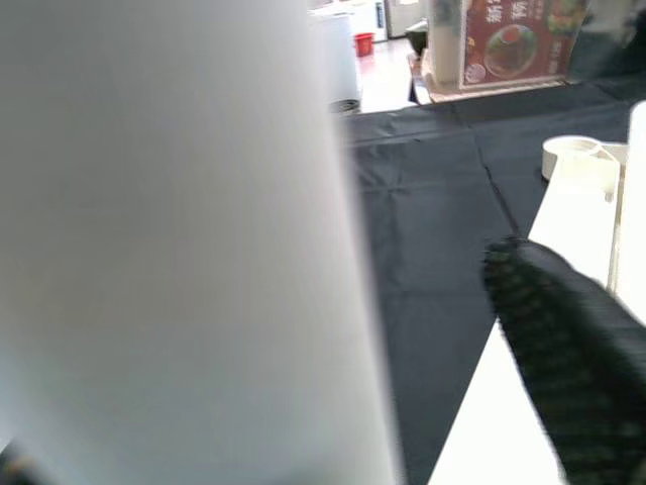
In the real scene, the point at (39,220) and the point at (565,387) are separated by 80 millimetres, point to point.
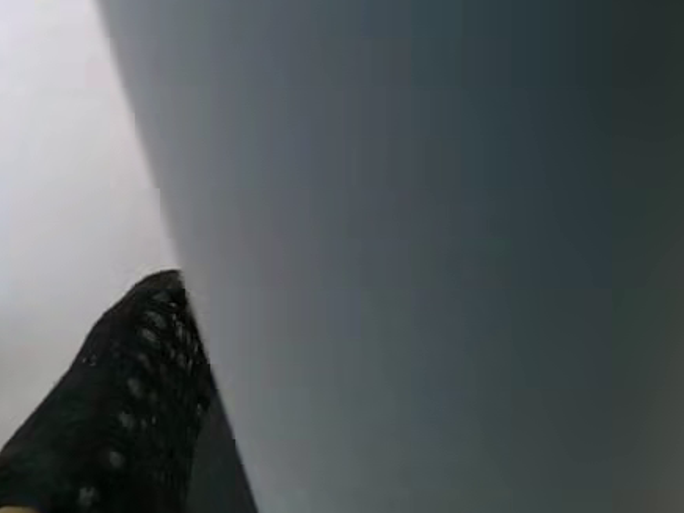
In the real scene, the point at (171,372) and the point at (535,276) are separated by 42 millimetres, point to point.
